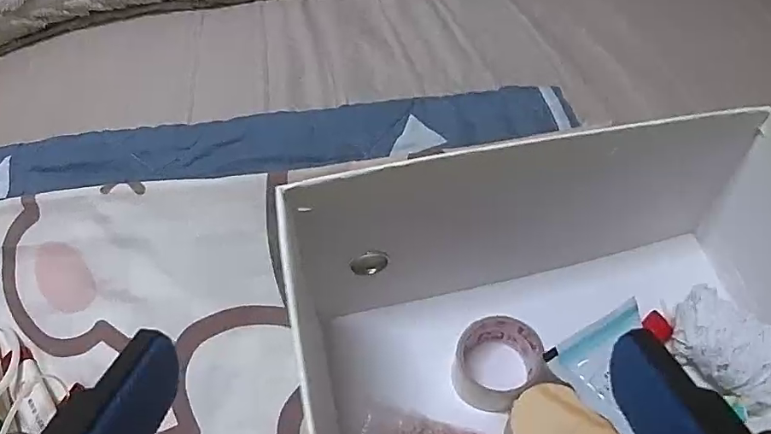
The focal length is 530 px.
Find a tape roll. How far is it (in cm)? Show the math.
Position in the image: (511, 333)
Endpoints: (457, 393), (534, 330)
Apparent size = √((534 - 457)² + (393 - 330)²) = 99 px
Actual size ≈ 4.9 cm
Depth = focal length × actual size / apparent size = 530 × 4.9 / 99 = 26.2 cm
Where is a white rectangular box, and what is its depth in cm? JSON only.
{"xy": [549, 230], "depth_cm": 26.7}
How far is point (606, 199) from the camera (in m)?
0.26
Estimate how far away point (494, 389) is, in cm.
23.0
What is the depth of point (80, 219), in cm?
27.9
